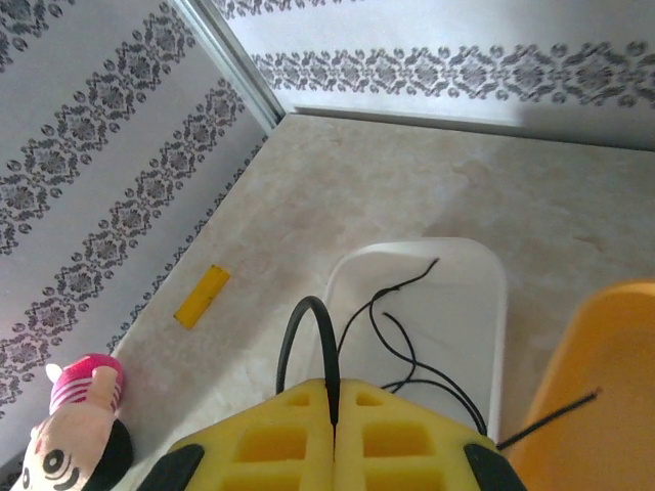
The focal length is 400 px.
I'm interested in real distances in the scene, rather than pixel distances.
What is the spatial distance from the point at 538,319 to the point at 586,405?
0.077m

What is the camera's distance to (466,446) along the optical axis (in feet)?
0.207

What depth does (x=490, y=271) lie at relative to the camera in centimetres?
33.4

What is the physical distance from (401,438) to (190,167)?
2.195 ft

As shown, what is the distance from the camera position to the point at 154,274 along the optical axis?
674mm

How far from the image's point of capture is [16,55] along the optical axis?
46.8 cm

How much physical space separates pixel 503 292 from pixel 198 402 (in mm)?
362

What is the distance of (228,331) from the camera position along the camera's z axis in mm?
508

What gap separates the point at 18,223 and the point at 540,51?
638 millimetres

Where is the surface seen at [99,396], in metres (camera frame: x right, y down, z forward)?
(-0.269, 0.173, 0.471)

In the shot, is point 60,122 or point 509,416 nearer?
point 509,416

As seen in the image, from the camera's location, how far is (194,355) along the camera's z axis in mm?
512

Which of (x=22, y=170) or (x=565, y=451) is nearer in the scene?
(x=565, y=451)

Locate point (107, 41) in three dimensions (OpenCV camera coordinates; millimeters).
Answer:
(-293, -278, 531)

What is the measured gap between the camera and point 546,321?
1.155 ft

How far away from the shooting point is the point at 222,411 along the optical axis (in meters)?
0.451

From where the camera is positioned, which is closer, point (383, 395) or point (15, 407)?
point (383, 395)
